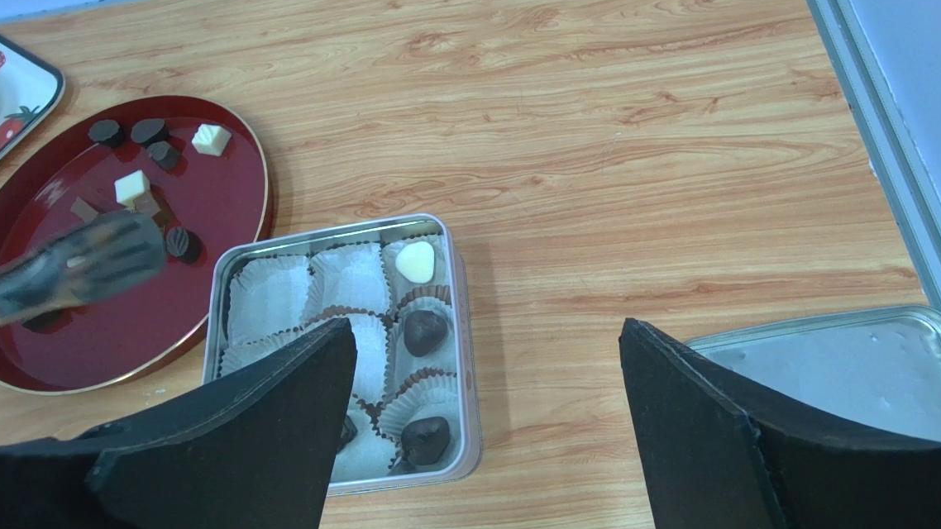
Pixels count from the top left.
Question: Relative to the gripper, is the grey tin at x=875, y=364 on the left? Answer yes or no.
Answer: no

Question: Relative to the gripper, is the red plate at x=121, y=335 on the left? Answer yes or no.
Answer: yes

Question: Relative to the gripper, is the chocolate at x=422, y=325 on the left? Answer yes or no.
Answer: yes

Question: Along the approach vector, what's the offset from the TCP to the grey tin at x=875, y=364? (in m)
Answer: 0.095 meters

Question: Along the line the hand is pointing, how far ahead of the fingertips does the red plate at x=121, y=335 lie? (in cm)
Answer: 16.3 centimeters

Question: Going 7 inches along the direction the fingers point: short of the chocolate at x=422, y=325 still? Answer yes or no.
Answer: no

